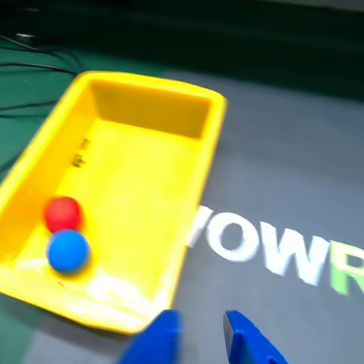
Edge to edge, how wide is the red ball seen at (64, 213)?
3.1 centimeters.
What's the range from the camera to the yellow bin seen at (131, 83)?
25.4 centimeters.
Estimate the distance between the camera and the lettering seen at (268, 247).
22.8 centimeters.
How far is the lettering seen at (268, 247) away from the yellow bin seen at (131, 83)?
19.5 centimeters.
